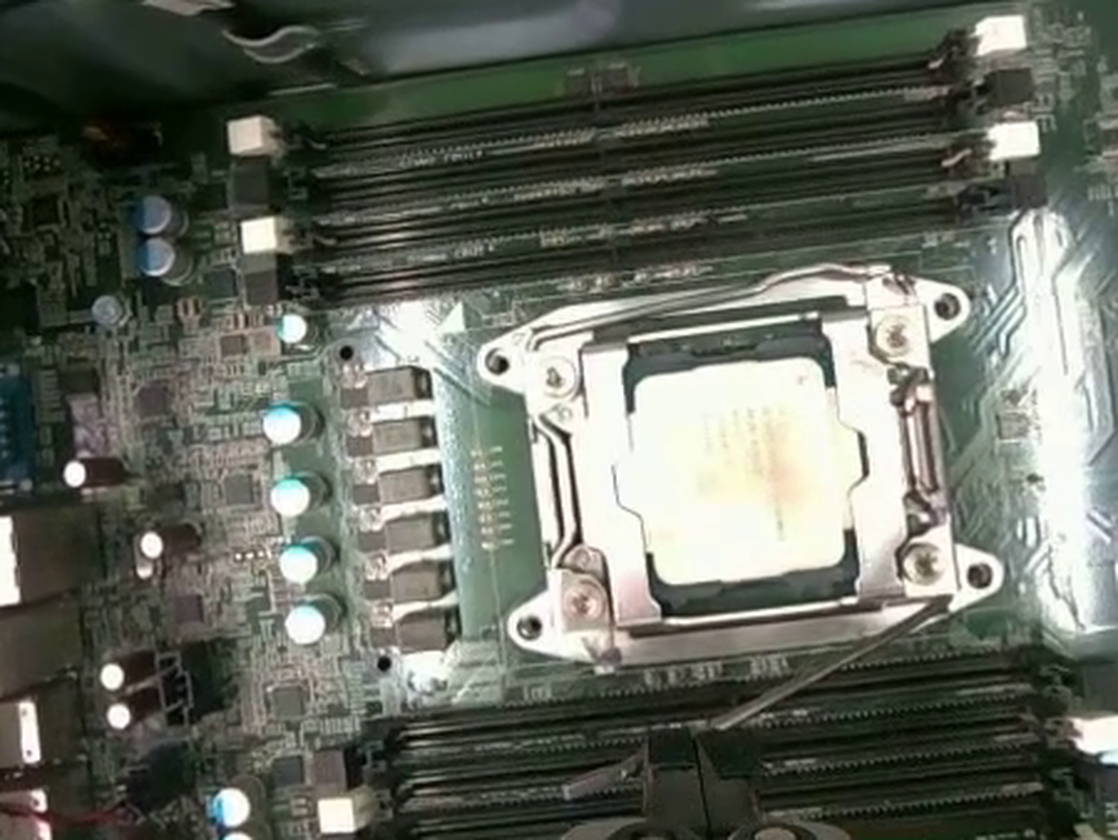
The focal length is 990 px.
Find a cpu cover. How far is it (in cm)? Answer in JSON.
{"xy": [595, 441], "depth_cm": 20.1}
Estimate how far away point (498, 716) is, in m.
0.205
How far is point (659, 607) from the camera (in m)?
0.201
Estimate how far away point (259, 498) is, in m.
0.210
